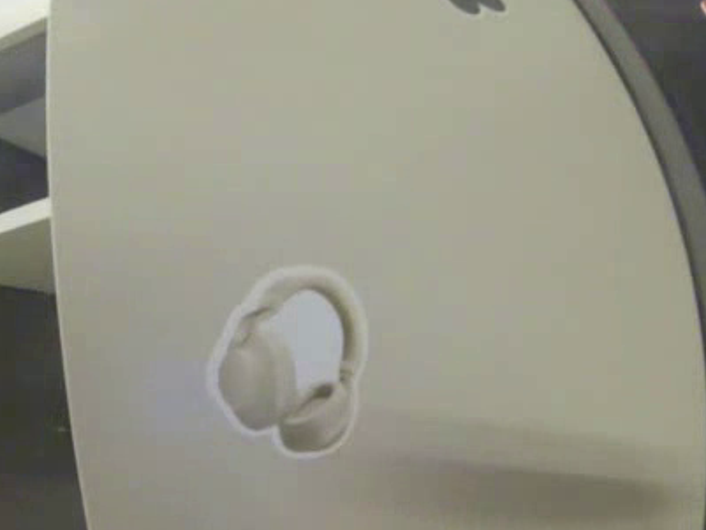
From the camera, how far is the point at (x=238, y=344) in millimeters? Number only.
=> 155
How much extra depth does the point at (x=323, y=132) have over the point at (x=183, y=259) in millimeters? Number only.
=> 27
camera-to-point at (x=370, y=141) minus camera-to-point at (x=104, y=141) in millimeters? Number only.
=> 29
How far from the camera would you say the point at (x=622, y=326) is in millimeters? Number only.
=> 203
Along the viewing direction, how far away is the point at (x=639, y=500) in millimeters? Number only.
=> 187
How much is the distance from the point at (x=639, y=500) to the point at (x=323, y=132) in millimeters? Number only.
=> 193
